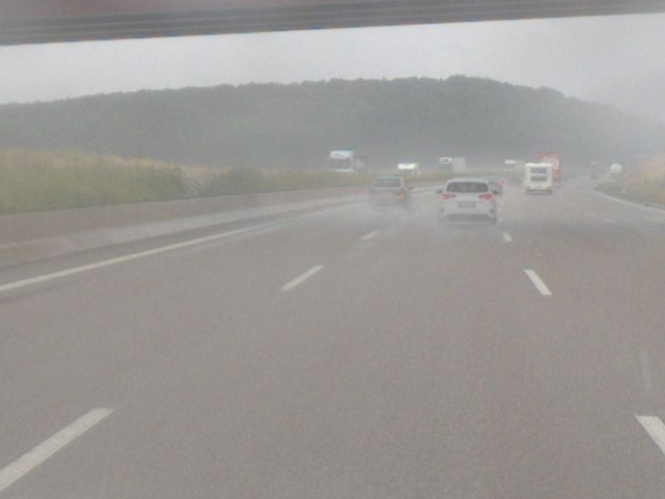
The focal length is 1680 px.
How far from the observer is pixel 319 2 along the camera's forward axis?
47.0 m

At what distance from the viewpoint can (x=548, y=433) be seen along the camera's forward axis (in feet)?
32.3

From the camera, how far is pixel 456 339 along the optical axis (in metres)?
15.3

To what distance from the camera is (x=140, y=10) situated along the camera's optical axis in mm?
48053

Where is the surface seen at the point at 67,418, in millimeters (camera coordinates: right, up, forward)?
(-1630, -997, 10656)

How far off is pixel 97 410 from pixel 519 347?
16.2 feet

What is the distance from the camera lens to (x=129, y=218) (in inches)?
1460

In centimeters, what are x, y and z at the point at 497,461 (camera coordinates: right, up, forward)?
(89, -108, 898)

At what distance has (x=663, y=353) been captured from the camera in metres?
14.8

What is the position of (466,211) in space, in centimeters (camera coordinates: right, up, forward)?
(391, 108, 4894)

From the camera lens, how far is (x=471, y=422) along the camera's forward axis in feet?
34.2

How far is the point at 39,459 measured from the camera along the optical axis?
9.22 meters

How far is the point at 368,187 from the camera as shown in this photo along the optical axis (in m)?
70.2
